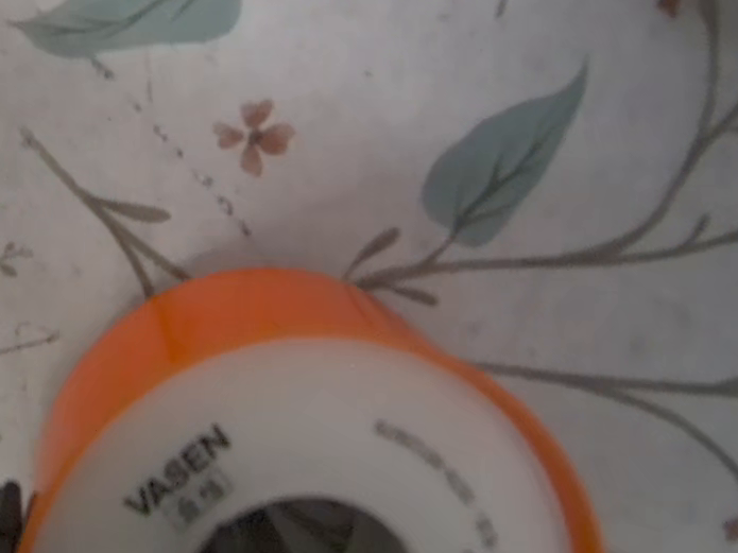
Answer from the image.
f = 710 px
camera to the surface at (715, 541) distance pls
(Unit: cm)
Looks like 15 cm.
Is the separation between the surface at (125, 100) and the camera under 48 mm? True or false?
False
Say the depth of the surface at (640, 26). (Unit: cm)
Roughly 13 cm.
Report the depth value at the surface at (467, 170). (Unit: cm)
Estimated at 12 cm.
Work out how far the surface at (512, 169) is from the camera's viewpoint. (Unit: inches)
The depth is 5 in.
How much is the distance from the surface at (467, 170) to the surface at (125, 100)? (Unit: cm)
Approximately 5 cm.
